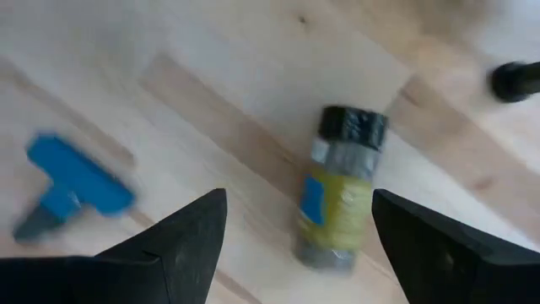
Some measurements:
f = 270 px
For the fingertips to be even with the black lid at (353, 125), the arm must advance 75 mm.
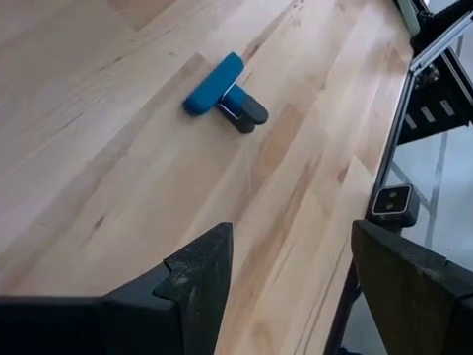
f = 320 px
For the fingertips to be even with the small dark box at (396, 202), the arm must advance 251 mm.
